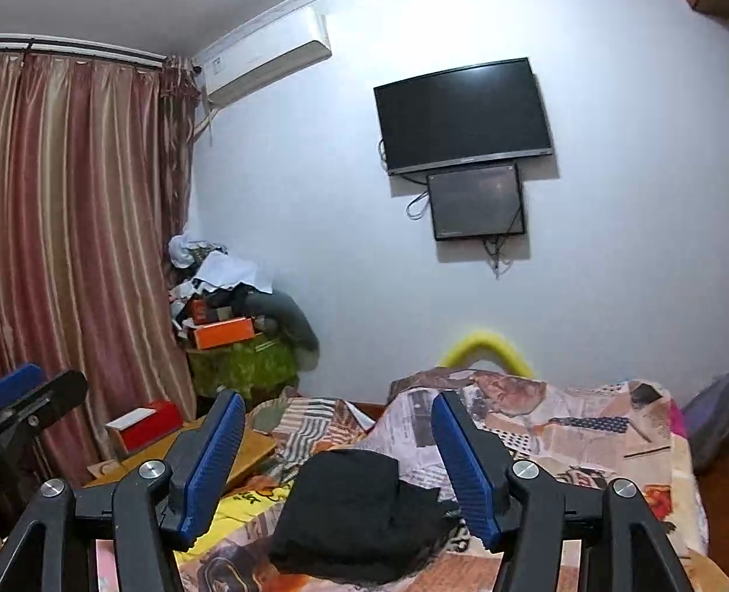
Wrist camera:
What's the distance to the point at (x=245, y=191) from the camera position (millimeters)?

1923 millimeters.

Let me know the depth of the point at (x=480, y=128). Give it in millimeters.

1294 millimeters.

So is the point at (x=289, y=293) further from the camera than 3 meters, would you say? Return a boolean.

False

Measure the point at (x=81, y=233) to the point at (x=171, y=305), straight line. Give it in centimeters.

63.5 centimeters.

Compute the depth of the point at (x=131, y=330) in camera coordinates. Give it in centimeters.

147.1 centimeters.

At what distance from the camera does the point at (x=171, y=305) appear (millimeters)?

1735 millimeters.

